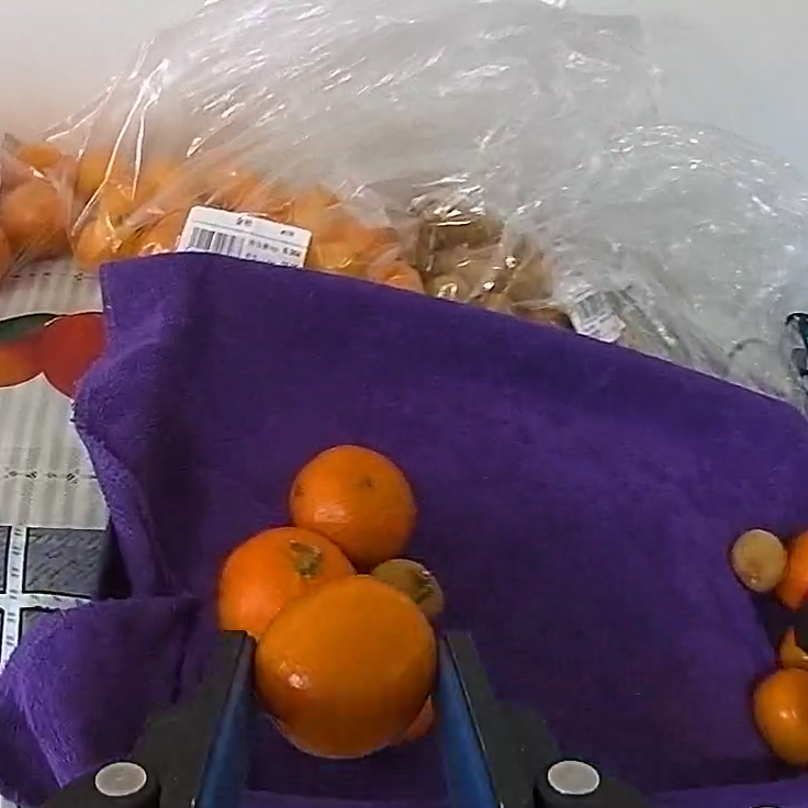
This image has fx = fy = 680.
1. To push the purple towel near <588, 482> aside, should the gripper travel along the left or right part of the frame?
right
2. If the robot shifts sideways to the camera's right, does it go away from or toward the purple towel near <588, 482>?
toward
